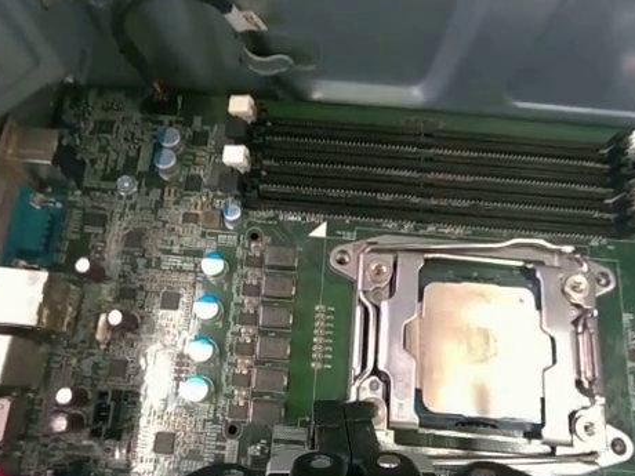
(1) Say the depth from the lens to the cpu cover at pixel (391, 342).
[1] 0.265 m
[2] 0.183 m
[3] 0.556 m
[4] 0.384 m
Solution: [2] 0.183 m
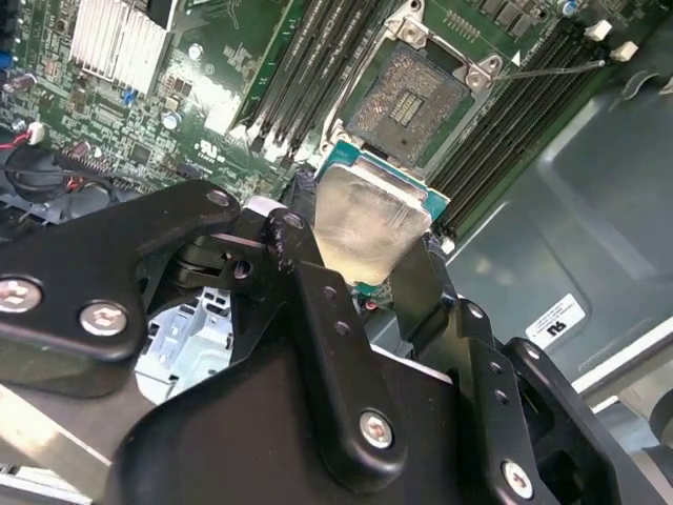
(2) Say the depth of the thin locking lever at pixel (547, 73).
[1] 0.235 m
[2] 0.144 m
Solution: [1] 0.235 m
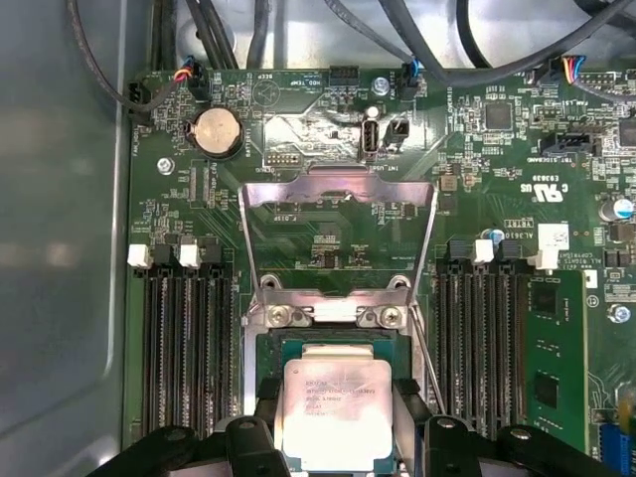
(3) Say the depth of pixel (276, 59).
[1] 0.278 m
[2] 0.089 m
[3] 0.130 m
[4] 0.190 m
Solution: [4] 0.190 m
